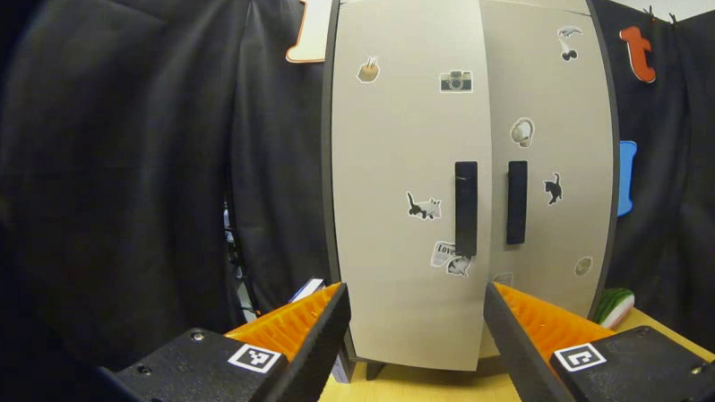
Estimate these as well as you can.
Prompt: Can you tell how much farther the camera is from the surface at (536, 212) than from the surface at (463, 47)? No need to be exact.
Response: about 75 millimetres

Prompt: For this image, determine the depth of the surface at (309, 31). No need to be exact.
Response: about 723 millimetres

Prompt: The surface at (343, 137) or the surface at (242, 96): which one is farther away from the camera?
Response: the surface at (242, 96)

